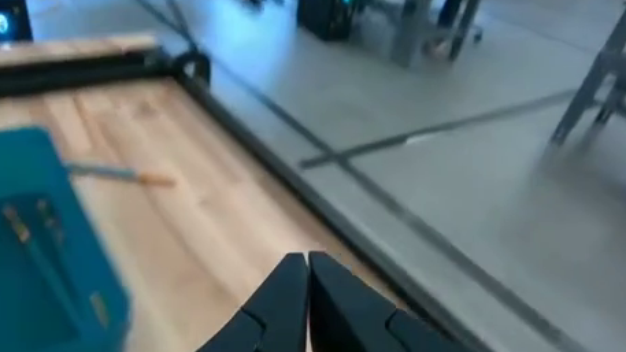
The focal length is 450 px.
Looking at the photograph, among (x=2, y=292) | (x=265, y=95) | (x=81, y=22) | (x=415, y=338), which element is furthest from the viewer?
(x=81, y=22)

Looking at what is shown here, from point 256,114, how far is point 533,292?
156.2cm

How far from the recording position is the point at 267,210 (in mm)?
472

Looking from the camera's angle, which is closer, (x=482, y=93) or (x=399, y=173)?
(x=399, y=173)

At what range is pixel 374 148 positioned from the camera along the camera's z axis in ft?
7.867

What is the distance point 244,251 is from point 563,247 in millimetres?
1998

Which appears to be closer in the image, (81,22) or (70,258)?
(70,258)

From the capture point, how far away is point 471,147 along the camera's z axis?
2.611 m

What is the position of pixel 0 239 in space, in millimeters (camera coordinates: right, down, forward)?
(-275, 55, 366)

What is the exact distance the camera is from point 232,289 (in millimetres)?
376

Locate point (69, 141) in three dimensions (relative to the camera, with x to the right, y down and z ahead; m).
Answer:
(-0.287, -0.041, 0.503)

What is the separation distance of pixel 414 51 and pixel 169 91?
9.691 feet

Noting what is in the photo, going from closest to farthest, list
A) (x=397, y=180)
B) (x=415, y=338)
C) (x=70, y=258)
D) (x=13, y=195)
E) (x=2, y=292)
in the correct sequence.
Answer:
(x=415, y=338)
(x=2, y=292)
(x=70, y=258)
(x=13, y=195)
(x=397, y=180)

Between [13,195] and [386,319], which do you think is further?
[13,195]

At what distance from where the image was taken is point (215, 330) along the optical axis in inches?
13.38

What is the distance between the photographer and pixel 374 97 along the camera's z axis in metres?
2.905

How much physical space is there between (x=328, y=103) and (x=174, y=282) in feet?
7.980

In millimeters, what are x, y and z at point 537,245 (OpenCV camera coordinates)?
(966, 305, 2005)

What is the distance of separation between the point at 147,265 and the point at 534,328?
1.612 metres

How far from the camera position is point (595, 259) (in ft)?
6.561

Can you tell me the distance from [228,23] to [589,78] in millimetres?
2477

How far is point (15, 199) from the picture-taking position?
404 mm

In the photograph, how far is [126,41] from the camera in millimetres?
748
